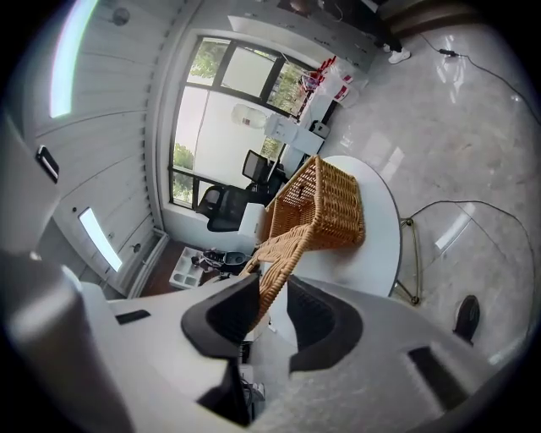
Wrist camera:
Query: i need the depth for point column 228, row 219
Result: About 1.02 m.
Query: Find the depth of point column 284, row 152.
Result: About 2.13 m.
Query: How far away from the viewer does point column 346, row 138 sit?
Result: About 1.24 m.
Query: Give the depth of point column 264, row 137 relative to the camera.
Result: About 2.16 m.
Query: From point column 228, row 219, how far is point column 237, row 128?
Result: About 1.91 m.
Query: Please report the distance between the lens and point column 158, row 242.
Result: About 2.66 m.
